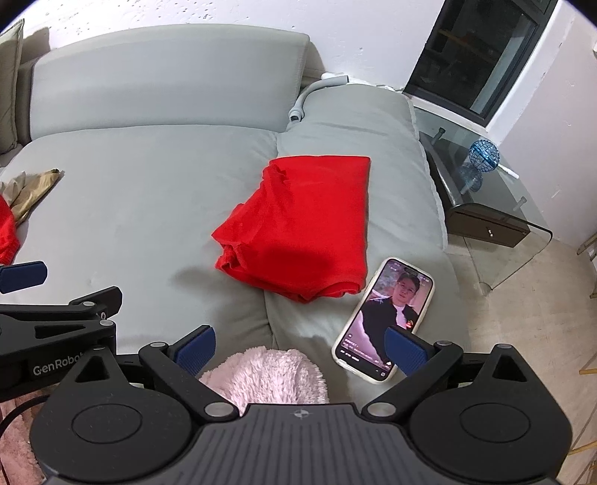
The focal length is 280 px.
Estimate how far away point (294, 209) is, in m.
0.405
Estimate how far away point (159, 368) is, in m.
0.069
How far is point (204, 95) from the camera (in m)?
0.539
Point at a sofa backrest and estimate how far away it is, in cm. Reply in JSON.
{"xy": [206, 73], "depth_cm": 50.9}
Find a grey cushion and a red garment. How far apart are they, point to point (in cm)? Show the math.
Grey cushion: pixel (133, 211), depth ≈ 38.6 cm
Red garment: pixel (295, 241), depth ≈ 38.0 cm
Difference in the image plane ≈ 27.0 cm
Depth difference = 38.6 - 38.0 = 0.6 cm
Distance = sqrt(difference in the image plane^2 + depth difference^2) = sqrt(27.0^2 + 0.6^2) = 27.0 cm
